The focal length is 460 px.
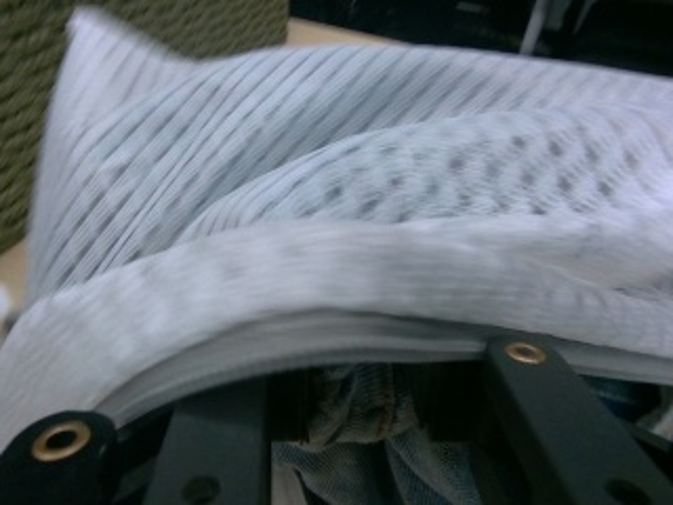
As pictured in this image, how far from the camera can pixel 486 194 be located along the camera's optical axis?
9.8 cm

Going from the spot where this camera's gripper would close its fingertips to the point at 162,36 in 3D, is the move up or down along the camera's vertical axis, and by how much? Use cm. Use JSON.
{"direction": "up", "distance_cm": 15.4}

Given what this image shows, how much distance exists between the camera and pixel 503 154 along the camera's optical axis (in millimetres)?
111

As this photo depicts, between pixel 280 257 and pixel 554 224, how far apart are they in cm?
5.6

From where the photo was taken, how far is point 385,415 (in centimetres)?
8.9

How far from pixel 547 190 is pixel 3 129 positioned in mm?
259

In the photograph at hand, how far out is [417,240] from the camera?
8.1cm

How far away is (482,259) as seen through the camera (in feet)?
0.27

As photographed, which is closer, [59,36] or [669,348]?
[669,348]

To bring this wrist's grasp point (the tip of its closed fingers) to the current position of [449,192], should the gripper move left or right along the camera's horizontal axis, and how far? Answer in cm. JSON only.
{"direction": "right", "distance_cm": 2.1}

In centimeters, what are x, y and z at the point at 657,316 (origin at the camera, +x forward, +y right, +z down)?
(9.5, 6.4, 1.3)

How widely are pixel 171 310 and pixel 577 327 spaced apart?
0.237ft

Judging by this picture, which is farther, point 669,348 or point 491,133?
point 491,133

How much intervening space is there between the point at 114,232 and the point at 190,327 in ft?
0.12

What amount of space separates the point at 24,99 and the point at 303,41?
0.29 meters

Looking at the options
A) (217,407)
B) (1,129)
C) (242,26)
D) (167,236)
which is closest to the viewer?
(217,407)

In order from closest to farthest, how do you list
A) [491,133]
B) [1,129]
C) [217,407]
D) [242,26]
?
[217,407] → [491,133] → [1,129] → [242,26]

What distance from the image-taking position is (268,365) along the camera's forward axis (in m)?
0.07

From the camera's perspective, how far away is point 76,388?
0.233 feet

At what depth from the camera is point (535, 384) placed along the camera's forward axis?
66mm

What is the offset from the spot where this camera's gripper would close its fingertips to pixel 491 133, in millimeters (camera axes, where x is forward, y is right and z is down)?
(6, 37, -37)

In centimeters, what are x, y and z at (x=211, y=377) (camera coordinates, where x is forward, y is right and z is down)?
(6.7, -1.9, 1.9)

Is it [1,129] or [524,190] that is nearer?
[524,190]

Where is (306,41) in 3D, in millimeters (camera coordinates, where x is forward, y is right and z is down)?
(458, -31, -213)

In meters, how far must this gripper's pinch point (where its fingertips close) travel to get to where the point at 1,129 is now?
0.22

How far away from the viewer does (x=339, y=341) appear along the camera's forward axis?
0.07 m
